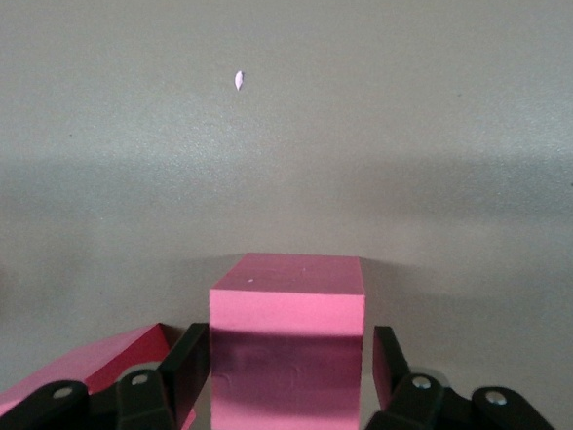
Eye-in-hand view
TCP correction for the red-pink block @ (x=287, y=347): left by 0 centimeters and up by 1 centimeter
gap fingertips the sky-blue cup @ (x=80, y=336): no sky-blue cup in view
